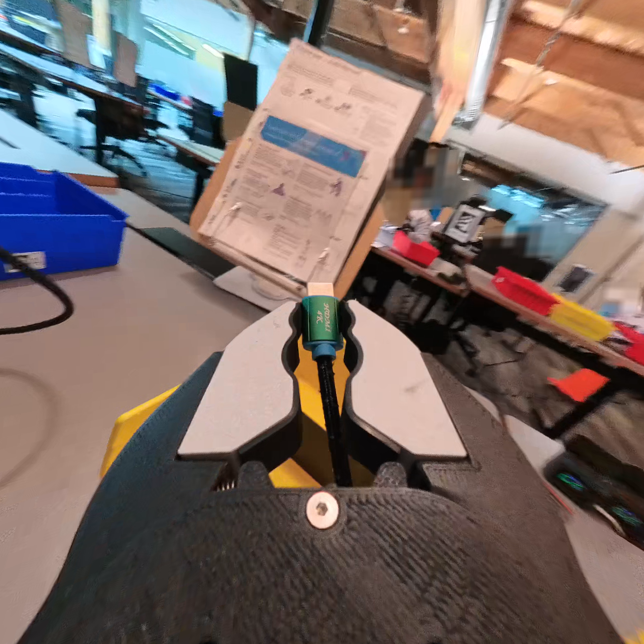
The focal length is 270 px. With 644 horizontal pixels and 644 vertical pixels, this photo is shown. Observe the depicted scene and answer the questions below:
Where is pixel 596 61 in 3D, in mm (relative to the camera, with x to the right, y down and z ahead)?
(3588, -3404, 3527)

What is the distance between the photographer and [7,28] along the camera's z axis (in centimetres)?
291.0

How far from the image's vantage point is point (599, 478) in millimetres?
463

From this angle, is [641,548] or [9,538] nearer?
[9,538]

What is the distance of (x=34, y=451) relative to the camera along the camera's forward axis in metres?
0.248

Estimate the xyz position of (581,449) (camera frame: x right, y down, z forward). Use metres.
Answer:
(0.472, 0.233, 0.493)

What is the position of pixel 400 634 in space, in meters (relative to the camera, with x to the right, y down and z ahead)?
(0.011, 0.043, 0.037)

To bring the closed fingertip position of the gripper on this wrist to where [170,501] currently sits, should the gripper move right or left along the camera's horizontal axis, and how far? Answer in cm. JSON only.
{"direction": "left", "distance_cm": 3.1}

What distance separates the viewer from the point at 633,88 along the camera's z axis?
348.6 centimetres

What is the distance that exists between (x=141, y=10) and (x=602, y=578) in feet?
26.406

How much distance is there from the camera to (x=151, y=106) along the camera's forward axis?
4.391 metres

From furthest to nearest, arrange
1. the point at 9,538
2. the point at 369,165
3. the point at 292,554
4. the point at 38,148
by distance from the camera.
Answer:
the point at 38,148, the point at 369,165, the point at 9,538, the point at 292,554

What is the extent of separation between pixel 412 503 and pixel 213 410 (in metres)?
0.052

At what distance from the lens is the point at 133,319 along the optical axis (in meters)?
0.426

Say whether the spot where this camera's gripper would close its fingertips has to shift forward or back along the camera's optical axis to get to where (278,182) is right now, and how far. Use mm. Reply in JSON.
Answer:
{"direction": "forward", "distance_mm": 376}

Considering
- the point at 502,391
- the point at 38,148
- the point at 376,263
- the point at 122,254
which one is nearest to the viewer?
the point at 122,254

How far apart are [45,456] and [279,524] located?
0.329 m

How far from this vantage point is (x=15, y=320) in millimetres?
348

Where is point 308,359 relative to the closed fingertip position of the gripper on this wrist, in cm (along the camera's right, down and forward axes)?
(-2.3, 6.9, 29.4)

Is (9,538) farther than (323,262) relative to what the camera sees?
No

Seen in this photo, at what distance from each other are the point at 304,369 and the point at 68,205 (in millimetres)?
571

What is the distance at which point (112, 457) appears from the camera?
208 mm

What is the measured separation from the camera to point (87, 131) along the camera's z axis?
3.380 metres

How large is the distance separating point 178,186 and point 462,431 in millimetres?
4450

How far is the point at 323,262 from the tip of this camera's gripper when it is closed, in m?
0.378

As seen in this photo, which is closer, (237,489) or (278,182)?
(237,489)

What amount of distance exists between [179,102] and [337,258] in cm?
629.0
